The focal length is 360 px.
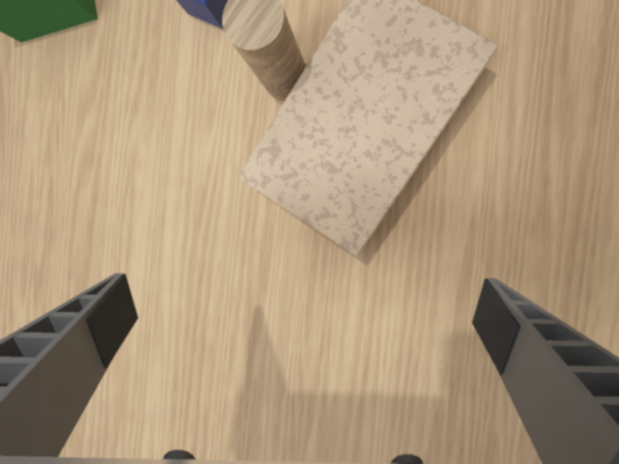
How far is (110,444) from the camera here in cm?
21.9

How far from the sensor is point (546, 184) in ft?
0.58

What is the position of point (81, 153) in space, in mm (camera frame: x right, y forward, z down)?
(-138, 219, -48)

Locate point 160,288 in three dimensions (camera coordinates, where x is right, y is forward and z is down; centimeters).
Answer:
(-8.7, 21.2, 3.3)

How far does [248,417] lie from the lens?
0.20 m

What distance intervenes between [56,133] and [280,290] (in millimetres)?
168

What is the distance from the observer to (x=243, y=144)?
0.20 metres

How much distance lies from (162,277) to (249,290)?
0.05m

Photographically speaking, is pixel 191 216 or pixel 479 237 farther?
pixel 191 216

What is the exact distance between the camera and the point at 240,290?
204 mm

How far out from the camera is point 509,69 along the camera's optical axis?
0.18 m

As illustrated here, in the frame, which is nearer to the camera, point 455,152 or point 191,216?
point 455,152

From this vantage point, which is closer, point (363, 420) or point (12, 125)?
point (363, 420)

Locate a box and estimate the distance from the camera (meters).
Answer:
(366, 115), 0.167 meters

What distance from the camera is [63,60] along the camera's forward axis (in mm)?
220

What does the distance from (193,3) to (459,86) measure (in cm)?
13.9

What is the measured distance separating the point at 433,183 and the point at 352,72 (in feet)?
0.22

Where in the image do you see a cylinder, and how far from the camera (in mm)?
(265,43), 140 mm

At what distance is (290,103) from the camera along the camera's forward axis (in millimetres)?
173
